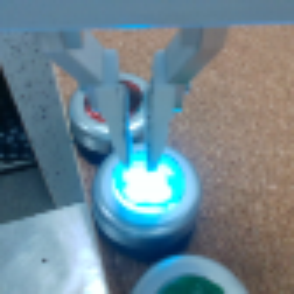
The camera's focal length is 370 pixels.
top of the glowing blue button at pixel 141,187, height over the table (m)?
0.045 meters
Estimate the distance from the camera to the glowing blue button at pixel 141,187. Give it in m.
0.217 meters
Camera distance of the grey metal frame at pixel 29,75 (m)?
1.151 meters
